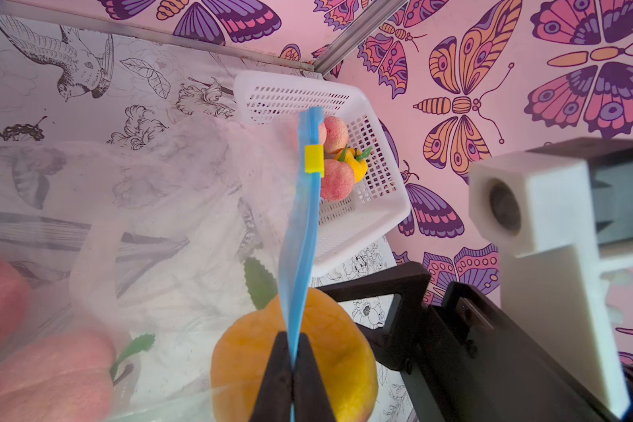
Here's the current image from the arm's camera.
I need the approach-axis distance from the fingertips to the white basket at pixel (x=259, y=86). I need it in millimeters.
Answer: Approximately 332mm
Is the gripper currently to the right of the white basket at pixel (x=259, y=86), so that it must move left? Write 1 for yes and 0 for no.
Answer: 1
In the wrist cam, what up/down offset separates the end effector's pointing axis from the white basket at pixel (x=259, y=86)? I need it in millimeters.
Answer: Up: 48mm
